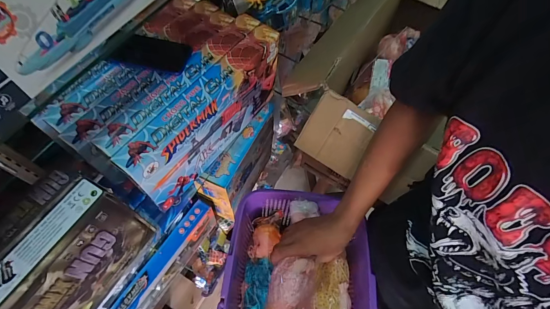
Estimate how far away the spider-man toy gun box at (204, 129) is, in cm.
59.2
